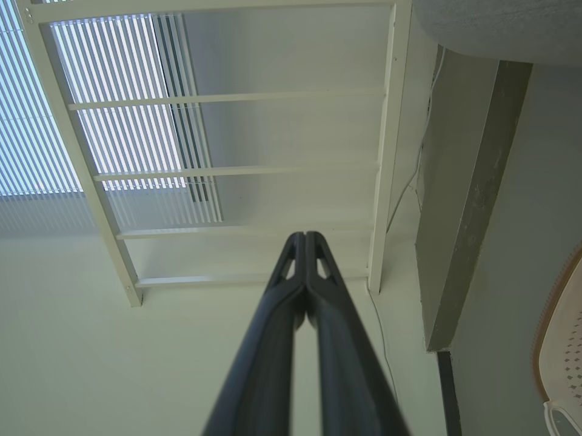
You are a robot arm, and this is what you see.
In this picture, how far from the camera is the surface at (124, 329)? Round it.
About 42 inches.
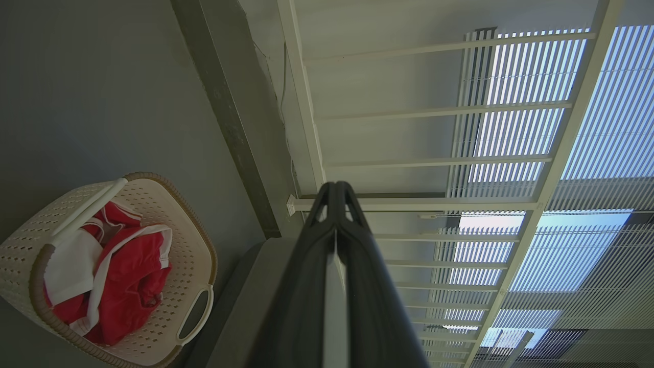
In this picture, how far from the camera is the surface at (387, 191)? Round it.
About 50 inches.
